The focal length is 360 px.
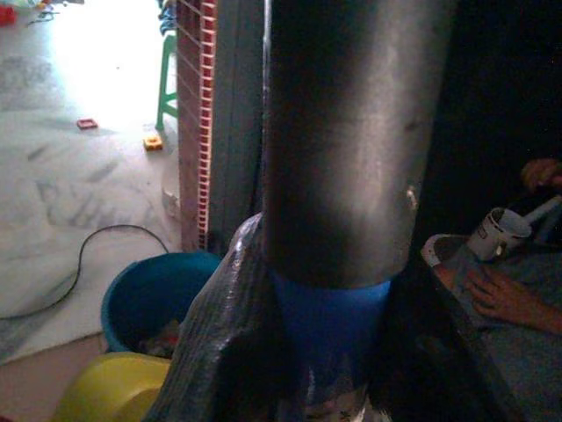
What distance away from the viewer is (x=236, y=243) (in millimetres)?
75

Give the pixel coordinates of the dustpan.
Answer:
(111, 392)

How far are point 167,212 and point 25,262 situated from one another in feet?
1.359

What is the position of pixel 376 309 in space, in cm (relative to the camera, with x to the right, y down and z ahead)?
(1.7, 1.8, 6.2)

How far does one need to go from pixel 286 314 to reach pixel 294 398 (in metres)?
0.019

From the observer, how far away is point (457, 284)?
0.656 metres

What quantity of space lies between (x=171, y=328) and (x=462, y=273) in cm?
63.1

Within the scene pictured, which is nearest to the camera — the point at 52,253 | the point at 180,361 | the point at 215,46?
the point at 180,361

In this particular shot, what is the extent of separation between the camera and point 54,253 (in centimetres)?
101.6

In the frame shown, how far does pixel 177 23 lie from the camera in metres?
0.640

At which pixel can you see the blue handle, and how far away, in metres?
(331, 325), 0.061 metres

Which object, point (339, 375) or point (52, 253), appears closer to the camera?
point (339, 375)

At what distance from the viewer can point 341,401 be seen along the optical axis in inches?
2.73

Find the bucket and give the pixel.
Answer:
(154, 293)

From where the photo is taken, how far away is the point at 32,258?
0.995 meters

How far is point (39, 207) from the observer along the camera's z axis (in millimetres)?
1147

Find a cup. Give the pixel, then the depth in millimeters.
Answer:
(498,232), 672 millimeters

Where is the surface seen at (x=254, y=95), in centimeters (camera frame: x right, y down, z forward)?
(-4.8, -19.8, 63.6)

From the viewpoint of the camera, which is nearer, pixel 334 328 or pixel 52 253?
pixel 334 328

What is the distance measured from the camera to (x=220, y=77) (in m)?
0.596

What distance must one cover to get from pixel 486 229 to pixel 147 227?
3.114 feet
